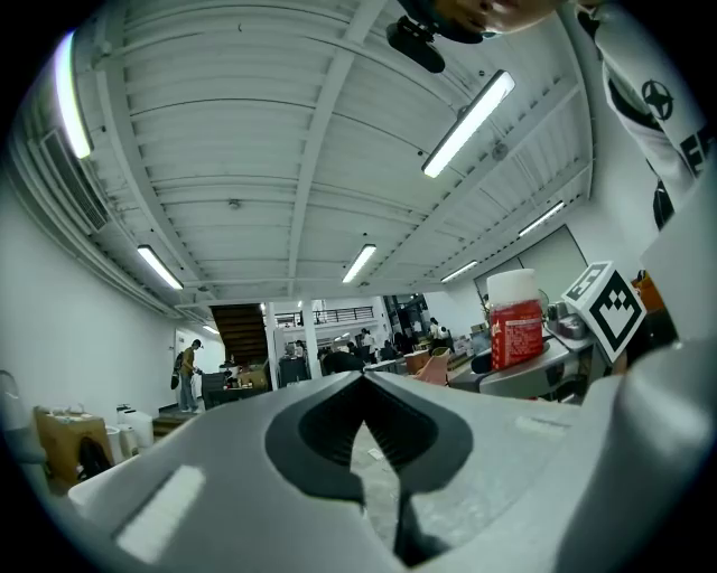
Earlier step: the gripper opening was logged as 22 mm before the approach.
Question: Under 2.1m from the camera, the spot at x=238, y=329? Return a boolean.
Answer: false

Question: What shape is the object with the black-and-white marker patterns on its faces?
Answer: A cube

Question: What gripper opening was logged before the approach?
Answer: The gripper opening was logged as 22 mm.

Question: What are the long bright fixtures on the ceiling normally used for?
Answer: Lighting the room

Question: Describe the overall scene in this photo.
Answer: A wide-angle camera looks past a gripper with dark fingertips into a large white room with a beamed ceiling. A red container with a white lid and a patterned marker object are on the right, while several people and cluttered desks are in the background. Part of a person leans in at the top right.

